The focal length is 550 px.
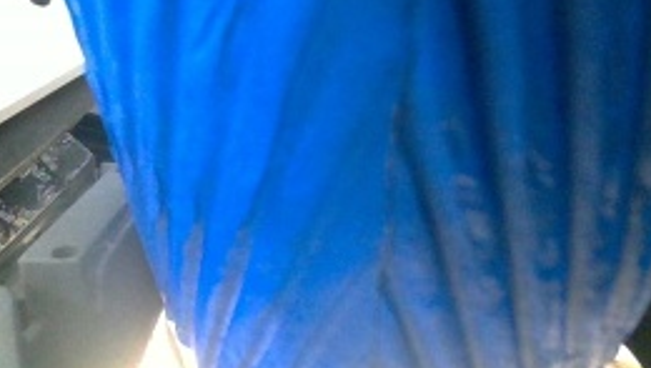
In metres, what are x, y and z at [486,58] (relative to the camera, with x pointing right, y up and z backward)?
(0.013, 0.010, -0.042)

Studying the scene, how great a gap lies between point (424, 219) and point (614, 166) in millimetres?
18

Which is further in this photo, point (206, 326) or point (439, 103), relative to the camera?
point (206, 326)

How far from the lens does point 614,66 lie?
0.140ft

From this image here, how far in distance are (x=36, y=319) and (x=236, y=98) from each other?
1.52 inches

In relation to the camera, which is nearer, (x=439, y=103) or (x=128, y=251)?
(x=439, y=103)

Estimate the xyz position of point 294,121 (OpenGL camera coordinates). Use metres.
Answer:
(-0.003, 0.005, -0.047)

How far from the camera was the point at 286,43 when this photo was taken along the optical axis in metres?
0.04

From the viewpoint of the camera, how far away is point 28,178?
0.14 meters

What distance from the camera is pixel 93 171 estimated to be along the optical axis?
0.16 m

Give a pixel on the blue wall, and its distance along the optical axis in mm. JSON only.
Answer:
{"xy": [419, 161], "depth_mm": 47}

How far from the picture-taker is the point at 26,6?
113 mm

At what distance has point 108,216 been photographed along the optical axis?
0.07m

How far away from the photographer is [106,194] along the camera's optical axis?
3.00 inches

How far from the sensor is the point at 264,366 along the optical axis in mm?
65
